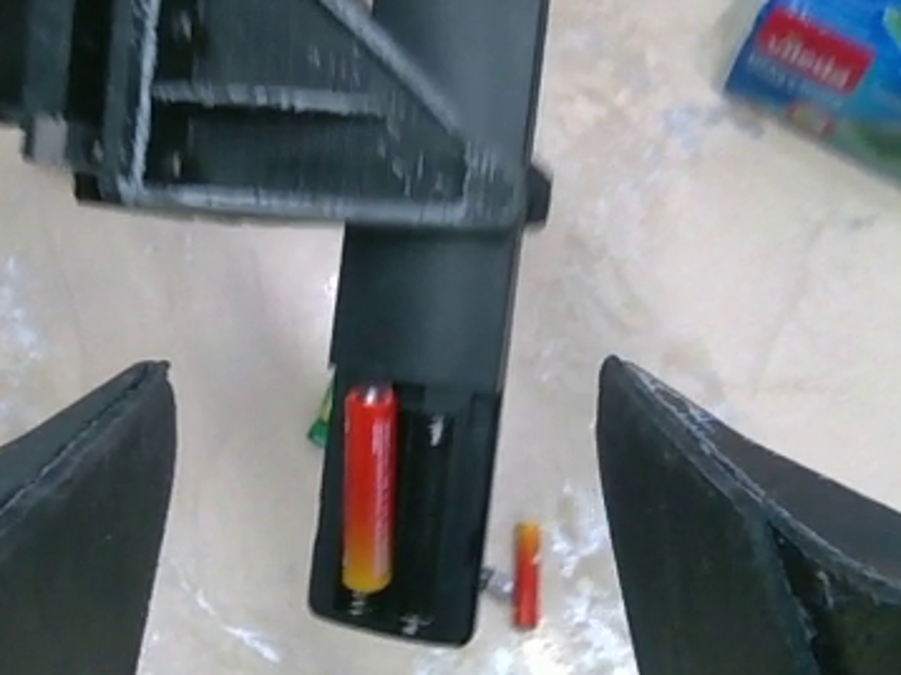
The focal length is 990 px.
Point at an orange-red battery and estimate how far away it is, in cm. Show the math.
Location: (368, 404)
Edge pixels: (367, 593), (372, 386)
Apparent size = √((372 - 367)² + (593 - 386)²) = 207 px
Actual size ≈ 4.3 cm
Depth = focal length × actual size / apparent size = 990 × 4.3 / 207 = 20.6 cm
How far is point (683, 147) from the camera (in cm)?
51.3
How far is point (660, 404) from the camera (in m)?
0.120
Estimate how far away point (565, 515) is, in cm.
43.2
